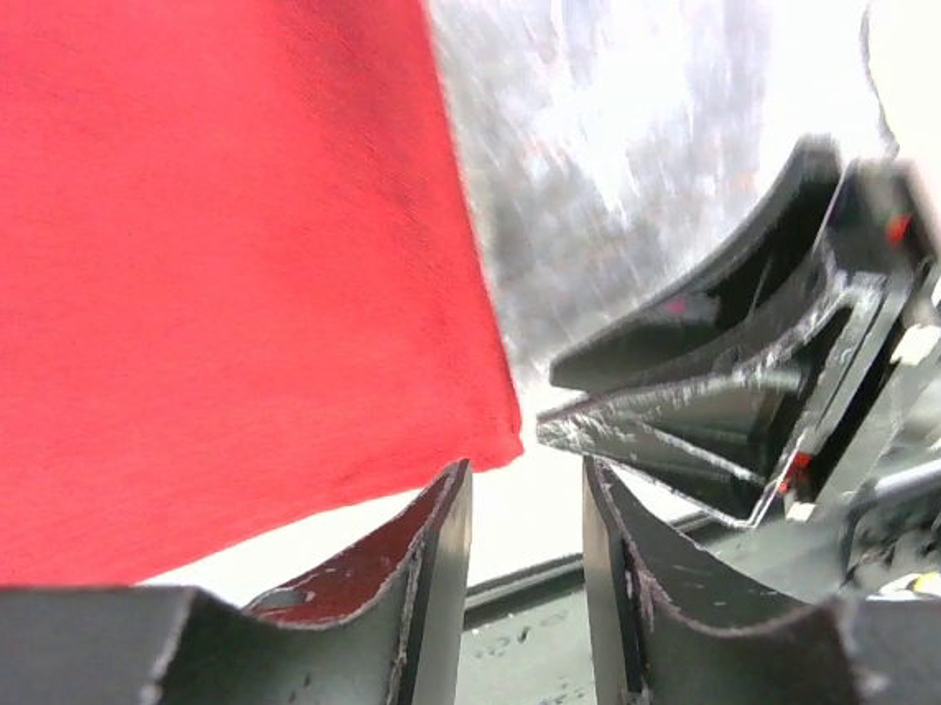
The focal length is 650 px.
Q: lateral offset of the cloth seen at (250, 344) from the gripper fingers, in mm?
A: Left: 93 millimetres
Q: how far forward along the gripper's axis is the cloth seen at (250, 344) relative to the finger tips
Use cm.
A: 7.1 centimetres
